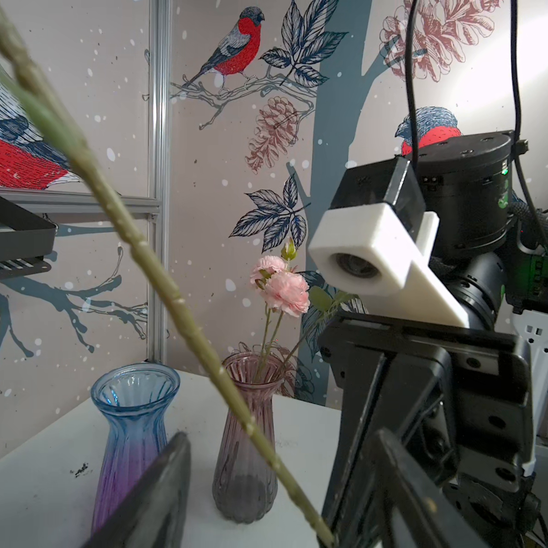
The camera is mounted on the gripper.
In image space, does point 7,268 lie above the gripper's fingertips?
yes
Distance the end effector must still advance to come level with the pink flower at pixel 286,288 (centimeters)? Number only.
33.6
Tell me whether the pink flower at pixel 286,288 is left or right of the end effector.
right
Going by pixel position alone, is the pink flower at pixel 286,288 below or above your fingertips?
above
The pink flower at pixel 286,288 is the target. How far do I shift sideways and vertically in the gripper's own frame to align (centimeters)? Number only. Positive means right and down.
(1.5, 14.4)
